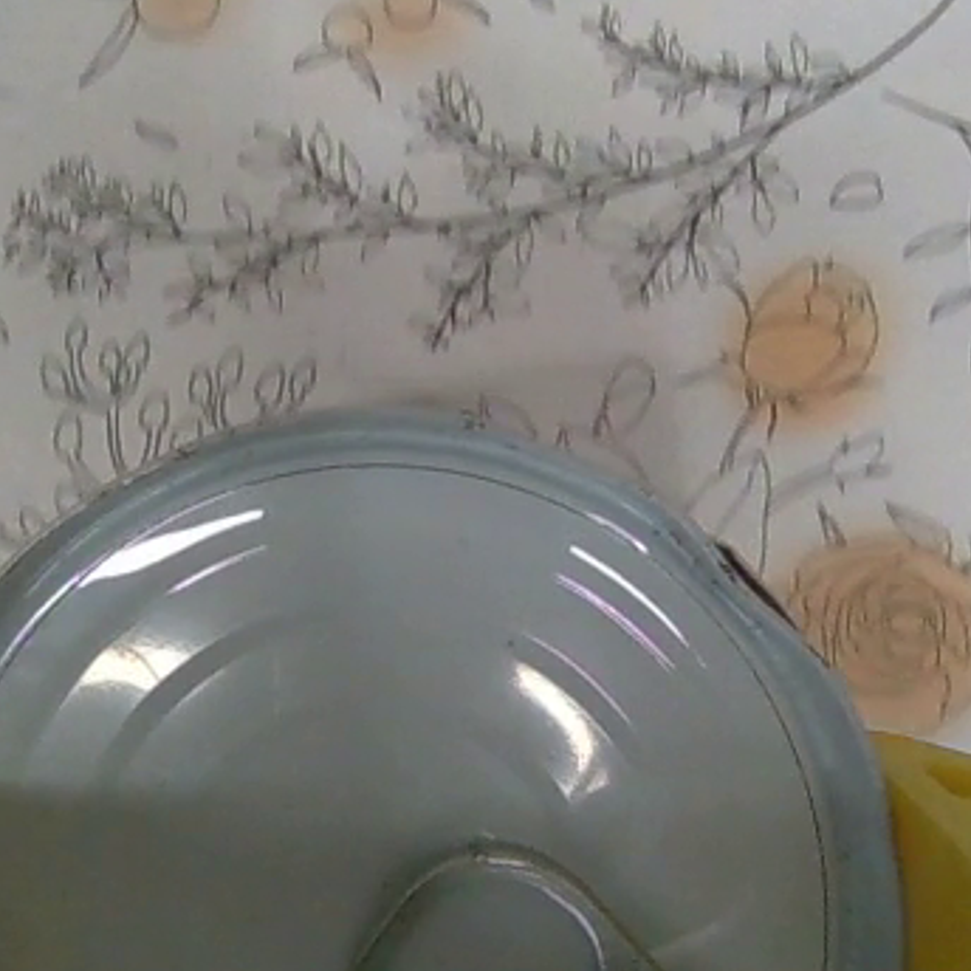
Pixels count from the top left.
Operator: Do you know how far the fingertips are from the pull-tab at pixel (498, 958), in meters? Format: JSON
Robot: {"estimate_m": 0.020}
